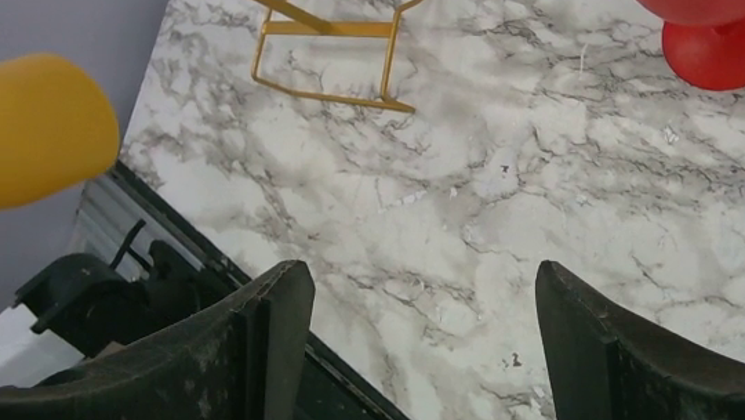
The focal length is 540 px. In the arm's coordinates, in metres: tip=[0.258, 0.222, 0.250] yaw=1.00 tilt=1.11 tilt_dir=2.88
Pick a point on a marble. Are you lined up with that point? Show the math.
Marble: at (720, 213)
Spot straight below the gripper: (630, 277)
Error right in the picture ≈ 0.056 m
Error up in the picture ≈ 0.037 m
Picture right, in the arm's axes = (cos(yaw), sin(yaw)) = (cos(1.00), sin(1.00)) = (0.540, 0.841)
Picture up, in the arm's axes = (-sin(yaw), cos(yaw)) = (-0.841, 0.540)
Move = error right × picture right + error up × picture up = 0.056 × (0.540, 0.841) + 0.037 × (-0.841, 0.540) = (-0.001, 0.067) m
New position = tip + move = (0.258, 0.222) + (-0.001, 0.067) = (0.257, 0.289) m
Distance to move = √((-0.001)² + 0.067²) = 0.067 m
Lined up (within 0.02 m)? 0.067 ≥ 0.02, so no
